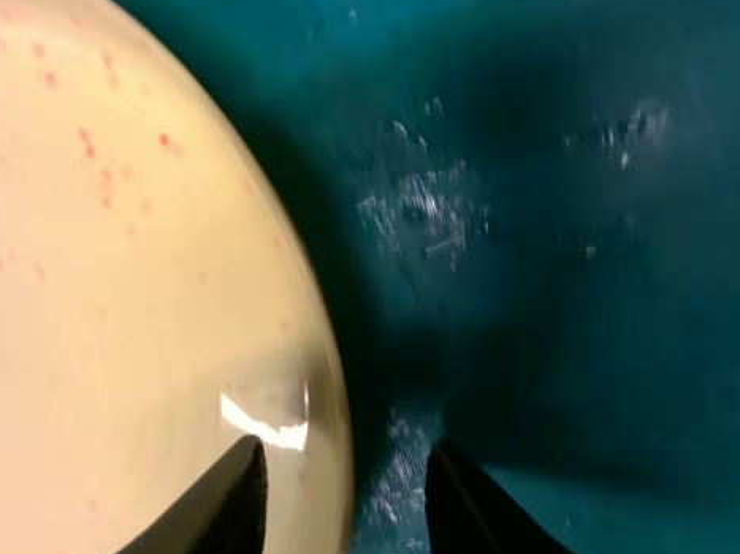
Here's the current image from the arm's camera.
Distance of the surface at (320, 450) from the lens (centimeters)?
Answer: 10.3 cm
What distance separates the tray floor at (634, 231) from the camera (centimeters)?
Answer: 9.0 cm
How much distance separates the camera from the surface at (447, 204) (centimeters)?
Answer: 9.7 cm
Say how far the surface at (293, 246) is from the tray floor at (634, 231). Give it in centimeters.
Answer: 6.1 cm
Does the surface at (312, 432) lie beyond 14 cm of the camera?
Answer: No
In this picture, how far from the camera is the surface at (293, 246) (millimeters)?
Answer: 98 mm
